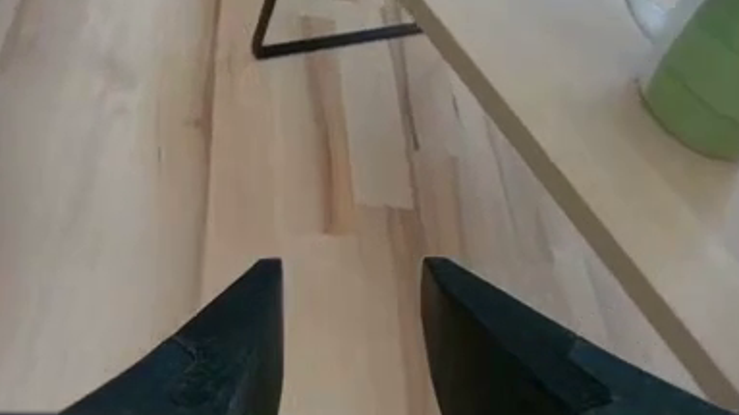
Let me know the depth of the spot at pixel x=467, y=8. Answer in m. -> 0.305 m
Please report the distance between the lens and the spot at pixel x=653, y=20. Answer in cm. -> 30.5 cm
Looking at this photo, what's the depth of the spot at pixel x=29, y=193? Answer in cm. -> 32.7 cm
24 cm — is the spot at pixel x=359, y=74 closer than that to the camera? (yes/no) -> no
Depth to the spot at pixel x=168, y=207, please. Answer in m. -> 0.354 m
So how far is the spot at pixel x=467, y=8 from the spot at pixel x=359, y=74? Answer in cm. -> 17.8 cm
